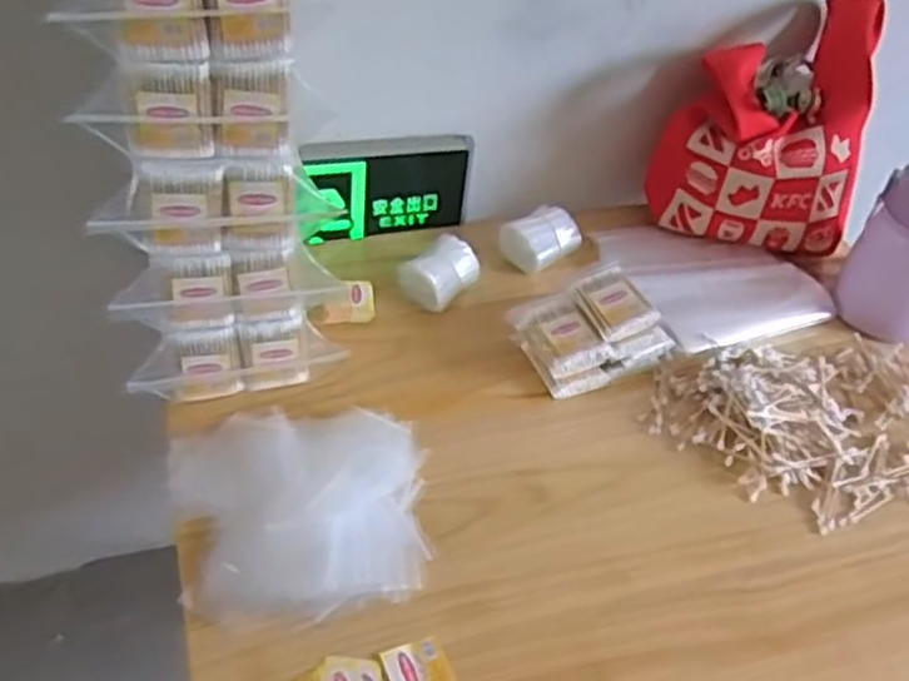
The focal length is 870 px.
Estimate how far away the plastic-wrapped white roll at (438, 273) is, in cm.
88.7
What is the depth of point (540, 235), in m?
0.918
